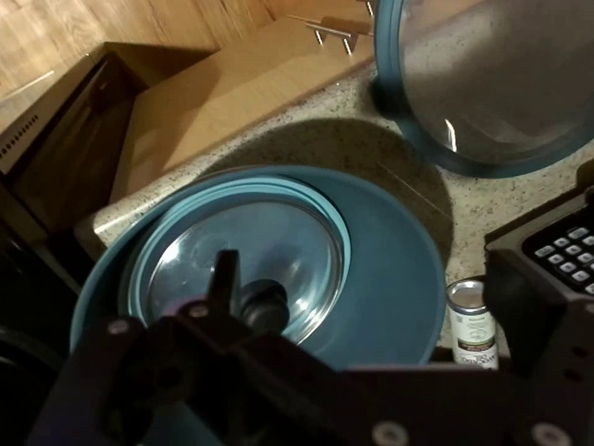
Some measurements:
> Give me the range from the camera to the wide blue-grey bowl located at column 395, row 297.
42.9 cm
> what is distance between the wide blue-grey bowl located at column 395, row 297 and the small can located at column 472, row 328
16.3 cm
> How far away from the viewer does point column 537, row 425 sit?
7.2 cm
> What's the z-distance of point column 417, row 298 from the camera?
40.5 cm
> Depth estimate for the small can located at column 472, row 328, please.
53.6 cm
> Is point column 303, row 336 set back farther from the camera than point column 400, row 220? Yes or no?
Yes
